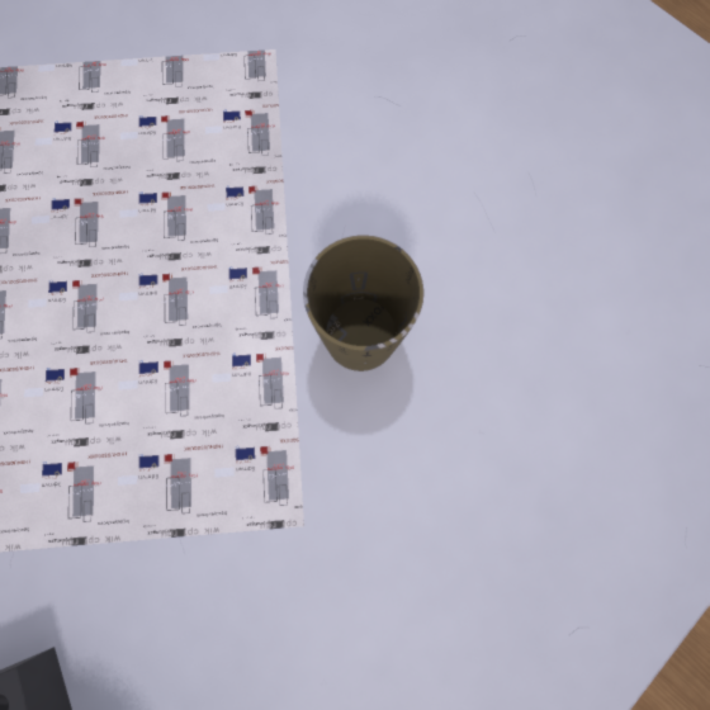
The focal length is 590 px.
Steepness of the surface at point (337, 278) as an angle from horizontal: 85 degrees
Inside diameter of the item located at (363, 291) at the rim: 5 cm
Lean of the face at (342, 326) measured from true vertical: 90 degrees
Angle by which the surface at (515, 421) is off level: 0 degrees
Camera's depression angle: 77 degrees
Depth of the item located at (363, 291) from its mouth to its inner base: 7 cm
